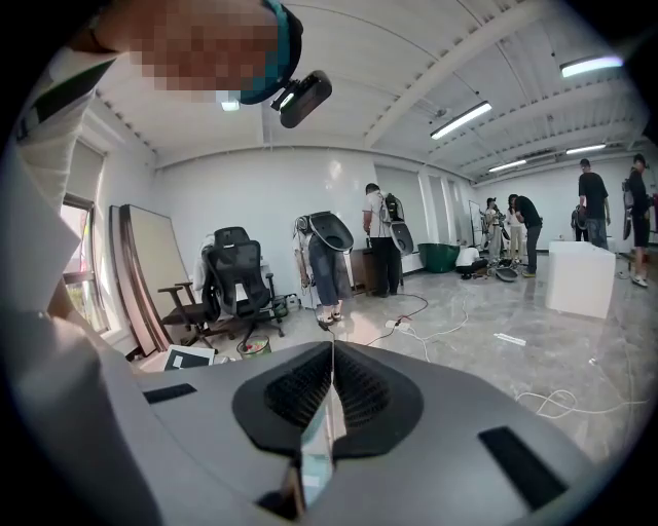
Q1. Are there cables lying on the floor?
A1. Yes, there are cables lying on the floor.

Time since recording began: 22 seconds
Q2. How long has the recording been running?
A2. 22 seconds

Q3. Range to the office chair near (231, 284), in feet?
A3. about 4.2 ft

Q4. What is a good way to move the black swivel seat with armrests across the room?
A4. Roll it slowly, avoiding the cables

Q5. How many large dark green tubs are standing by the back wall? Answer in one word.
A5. One

